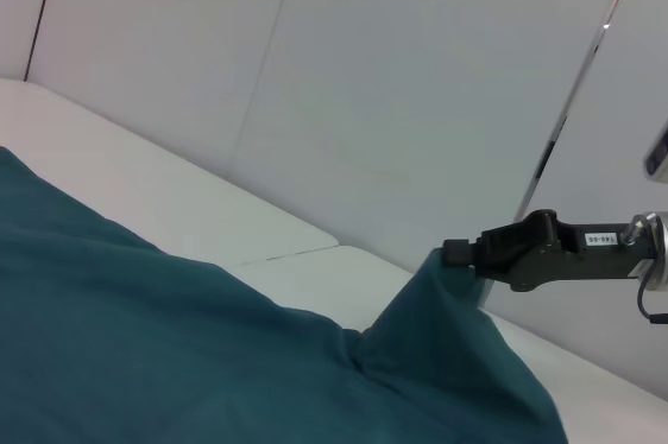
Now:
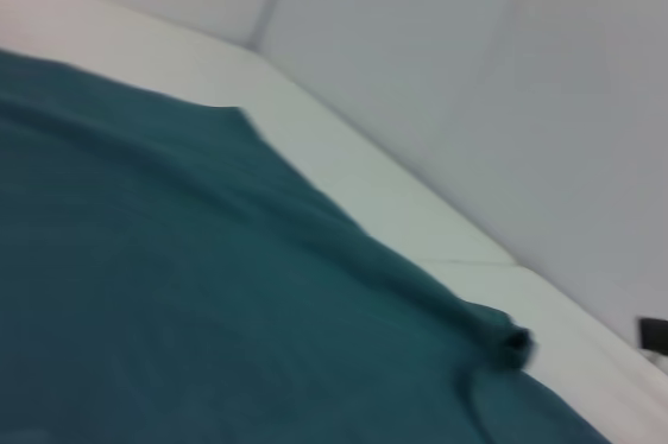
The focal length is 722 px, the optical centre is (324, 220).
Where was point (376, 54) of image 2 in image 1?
[158, 60]
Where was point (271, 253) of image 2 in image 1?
[44, 304]
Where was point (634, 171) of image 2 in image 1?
[427, 130]
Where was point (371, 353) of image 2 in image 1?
[172, 387]
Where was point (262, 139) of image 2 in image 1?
[35, 176]
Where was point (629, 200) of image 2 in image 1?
[429, 158]
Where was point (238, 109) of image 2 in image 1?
[3, 148]
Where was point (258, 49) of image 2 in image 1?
[31, 78]
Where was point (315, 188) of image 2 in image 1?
[102, 217]
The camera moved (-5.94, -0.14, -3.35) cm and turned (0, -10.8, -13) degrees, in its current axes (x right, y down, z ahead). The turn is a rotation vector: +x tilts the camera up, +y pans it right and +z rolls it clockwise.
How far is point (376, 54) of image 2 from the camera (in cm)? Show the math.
In image 1: (158, 60)
Lens distortion: small
Without the rotation = (158, 60) rotated by (0, 10.8, 13) degrees = (335, 46)
Shift in x = 335 - 376 = -41 px
Pixels from centre = 335 - 324 = 11 px
Depth = (focal length × move right - pixels from centre × move ahead) / shift = (722 × (-5.94) - 11 × (-3.35)) / (-41) = (-4288.68 - (-36.85)) / (-41) = -4251.83 / (-41) = 103.7 cm
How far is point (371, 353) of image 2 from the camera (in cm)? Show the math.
In image 1: (172, 387)
Lens distortion: small
Without the rotation = (172, 387) rotated by (0, 10.8, 13) degrees = (277, 360)
Shift in x = 277 - 371 = -94 px
Pixels from centre = 277 - 324 = -47 px
Depth = (focal length × move right - pixels from centre × move ahead) / shift = (722 × (-5.94) - (-47) × (-3.35)) / (-94) = (-4288.68 - 157.45) / (-94) = -4446.13 / (-94) = 47.3 cm
